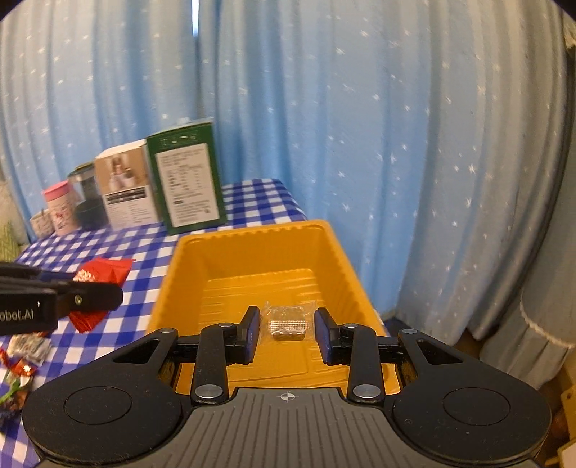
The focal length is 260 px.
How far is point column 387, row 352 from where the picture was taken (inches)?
3.3 inches.
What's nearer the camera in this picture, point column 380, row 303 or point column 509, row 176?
Point column 509, row 176.
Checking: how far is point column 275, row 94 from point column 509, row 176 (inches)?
30.5 inches.
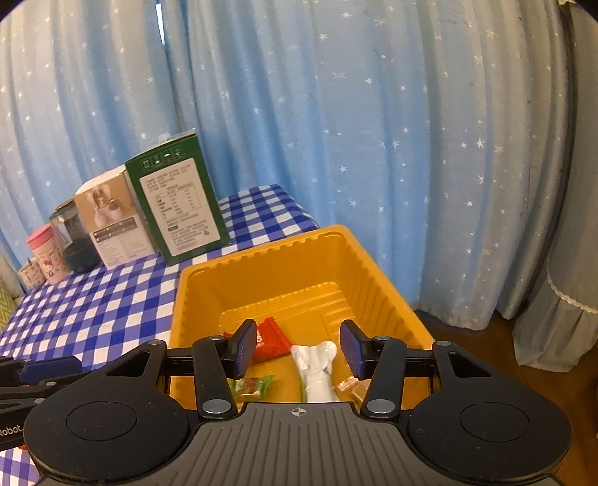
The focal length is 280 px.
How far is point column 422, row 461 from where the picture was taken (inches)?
1.5 inches.
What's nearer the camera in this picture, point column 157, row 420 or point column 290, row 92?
Point column 157, row 420.
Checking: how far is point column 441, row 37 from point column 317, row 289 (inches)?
28.3 inches.
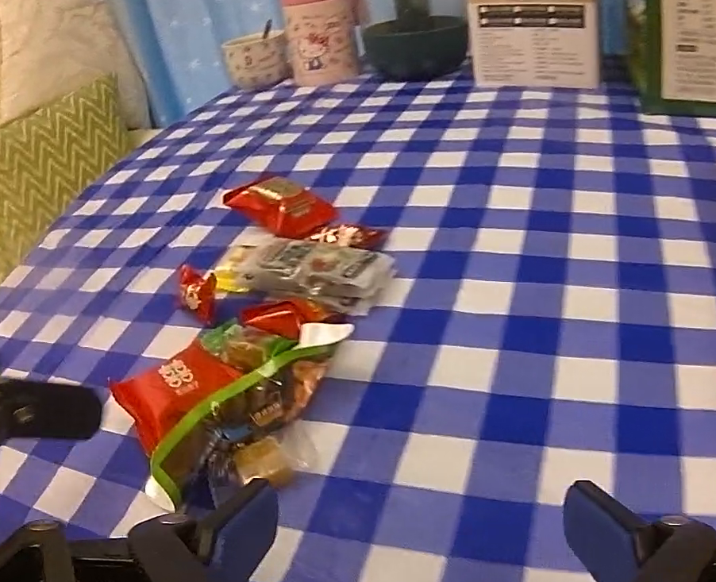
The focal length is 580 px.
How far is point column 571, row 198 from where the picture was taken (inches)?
14.6 inches.
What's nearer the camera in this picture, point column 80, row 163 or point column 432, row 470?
Point column 432, row 470.
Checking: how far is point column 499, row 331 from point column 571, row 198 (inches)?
5.5 inches.
